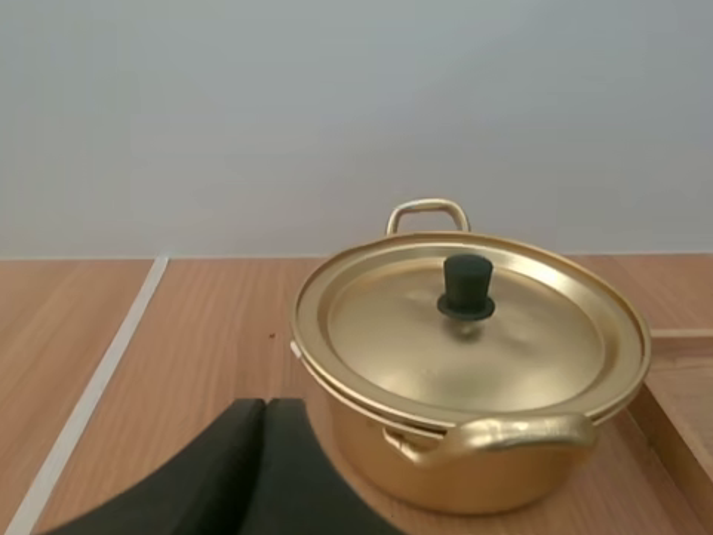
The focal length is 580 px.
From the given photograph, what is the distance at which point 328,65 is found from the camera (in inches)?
16.71

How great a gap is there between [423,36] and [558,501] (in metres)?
0.31

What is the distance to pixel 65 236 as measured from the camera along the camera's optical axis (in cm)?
48.4

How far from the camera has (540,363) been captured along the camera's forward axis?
0.26 meters

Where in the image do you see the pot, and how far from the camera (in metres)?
(475, 384), 0.244 metres

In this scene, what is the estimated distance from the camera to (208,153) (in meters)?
0.45

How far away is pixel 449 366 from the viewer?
0.830 ft

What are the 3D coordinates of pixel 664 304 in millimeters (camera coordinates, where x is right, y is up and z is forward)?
(227, -28, 433)

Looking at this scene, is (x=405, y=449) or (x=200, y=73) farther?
(x=200, y=73)

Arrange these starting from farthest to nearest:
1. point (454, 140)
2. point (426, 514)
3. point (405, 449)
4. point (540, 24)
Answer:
point (454, 140)
point (540, 24)
point (426, 514)
point (405, 449)

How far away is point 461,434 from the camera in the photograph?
200 mm

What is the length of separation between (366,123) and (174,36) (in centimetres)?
15.4

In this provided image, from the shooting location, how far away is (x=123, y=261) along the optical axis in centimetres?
49.0

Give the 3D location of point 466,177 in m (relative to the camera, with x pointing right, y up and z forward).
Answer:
(0.088, 0.072, 0.469)

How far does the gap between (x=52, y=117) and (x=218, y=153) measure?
13.0 cm

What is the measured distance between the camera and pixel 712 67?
43.3 centimetres

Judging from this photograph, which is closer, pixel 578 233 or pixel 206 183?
pixel 206 183

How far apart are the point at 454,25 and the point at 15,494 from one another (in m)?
0.40
